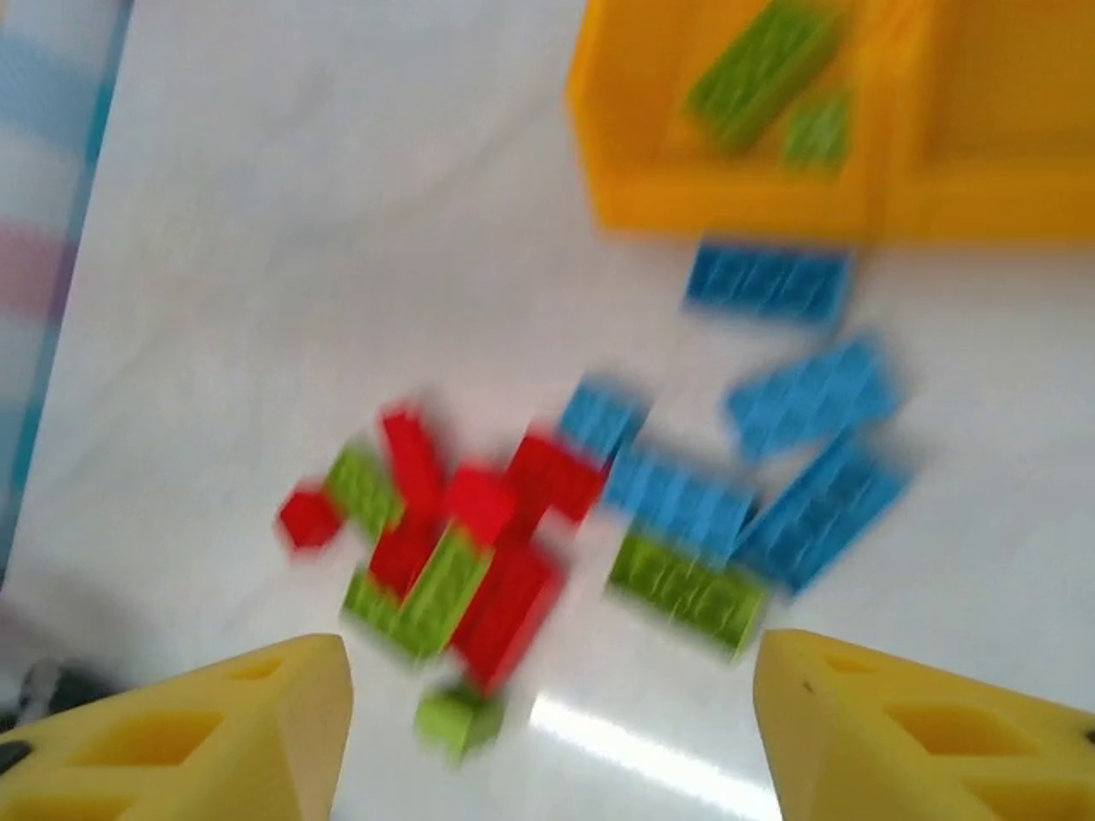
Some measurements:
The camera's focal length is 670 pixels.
Of the blue brick at pixel column 834, row 392 and the lime green brick at pixel column 360, row 486, nearest the camera position is the blue brick.
In the real world, the longest dimension of the blue brick at pixel column 834, row 392 is about 6.0 cm.
The width of the blue brick at pixel column 834, row 392 is 3.1 cm.
The actual distance between the lime green brick at pixel column 360, row 486 and the blue brick at pixel column 834, row 392 is close to 26.6 cm.
